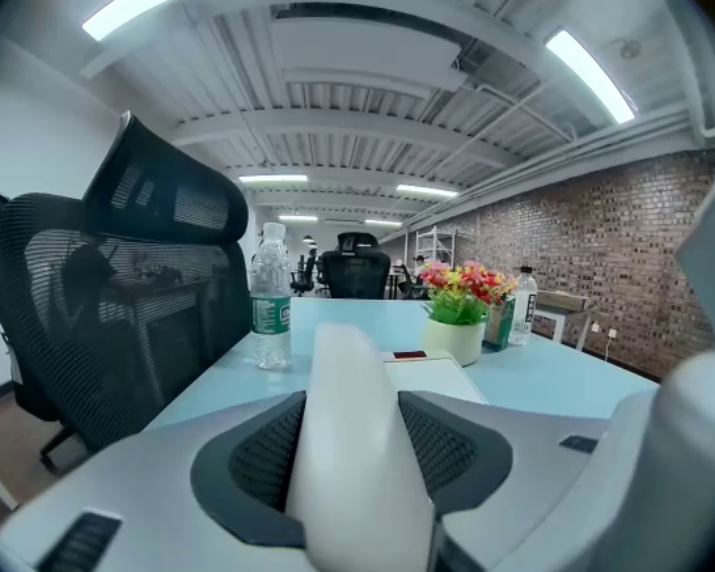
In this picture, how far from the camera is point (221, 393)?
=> I'd estimate 20.4 cm.
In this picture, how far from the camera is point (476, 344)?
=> I'd estimate 31.4 cm.
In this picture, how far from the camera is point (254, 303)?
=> I'd estimate 26.8 cm.
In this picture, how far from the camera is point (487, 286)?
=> I'd estimate 28.4 cm.
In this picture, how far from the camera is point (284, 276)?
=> I'd estimate 28.2 cm.
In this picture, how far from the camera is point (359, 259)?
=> I'd estimate 123.5 cm.
